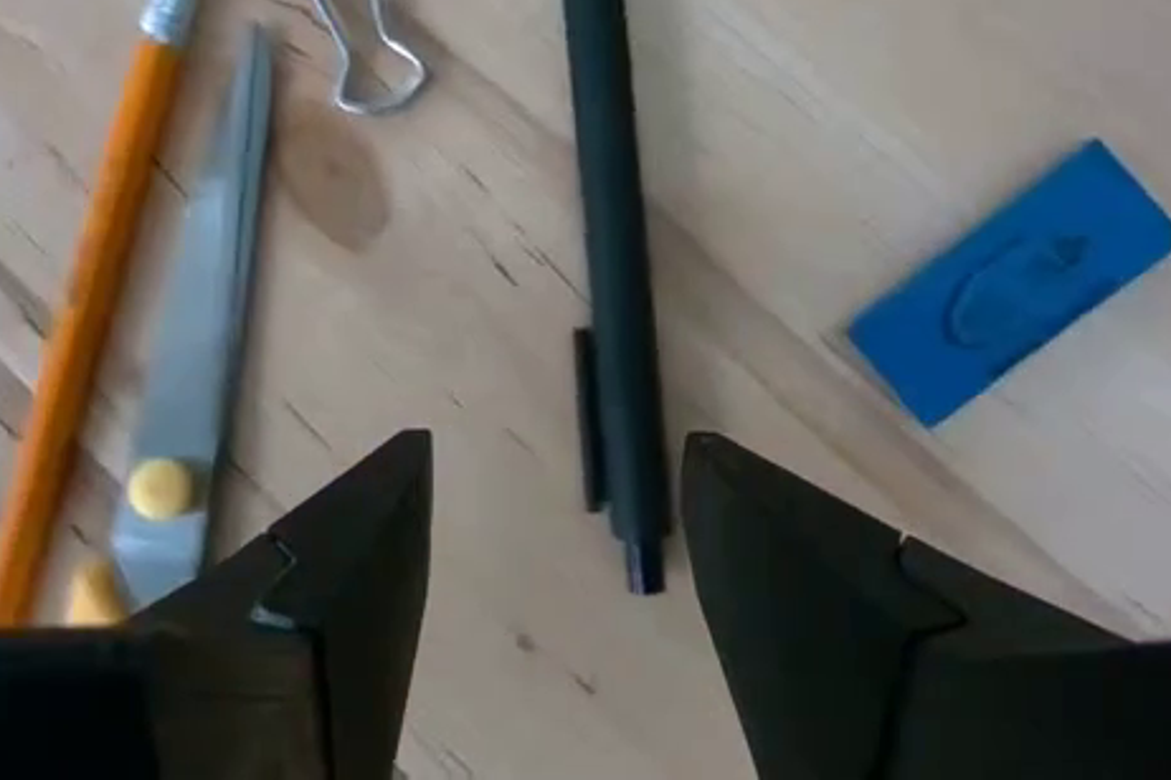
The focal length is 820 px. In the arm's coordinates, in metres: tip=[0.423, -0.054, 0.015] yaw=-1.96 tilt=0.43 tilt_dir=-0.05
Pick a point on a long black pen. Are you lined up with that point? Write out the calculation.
Long black pen: at (622, 398)
Where the gripper would land: (584, 458)
Offset right in the image ≈ 0.006 m
Offset up in the image ≈ 0.010 m
Image right, in the arm's axes = (cos(yaw), sin(yaw)) = (cos(-1.96), sin(-1.96)) = (-0.379, -0.925)
Image up, in the arm's axes = (-sin(yaw), cos(yaw)) = (0.925, -0.379)
Move = offset right × image right + offset up × image up = 0.006 × (-0.379, -0.925) + 0.010 × (0.925, -0.379) = (0.007, -0.009) m
Target = tip + move = (0.423, -0.054) + (0.007, -0.009) = (0.430, -0.063) m
Length of the move = √(0.007² + (-0.009)²) = 0.011 m
Lined up (within 0.02 m)? 0.011 < 0.02, so yes
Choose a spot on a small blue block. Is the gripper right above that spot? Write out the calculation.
Small blue block: at (1083, 234)
Where the gripper would land: (584, 458)
Offset right in the image ≈ 0.075 m
Offset up in the image ≈ 0.034 m
Image right, in the arm's axes = (cos(yaw), sin(yaw)) = (cos(-1.96), sin(-1.96)) = (-0.379, -0.925)
Image up, in the arm's axes = (-sin(yaw), cos(yaw)) = (0.925, -0.379)
Move = offset right × image right + offset up × image up = 0.075 × (-0.379, -0.925) + 0.034 × (0.925, -0.379) = (0.003, -0.082) m
Target = tip + move = (0.423, -0.054) + (0.003, -0.082) = (0.426, -0.136) m
Length of the move = √(0.003² + (-0.082)²) = 0.082 m
Lined up (within 0.02 m)? 0.082 ≥ 0.02, so no
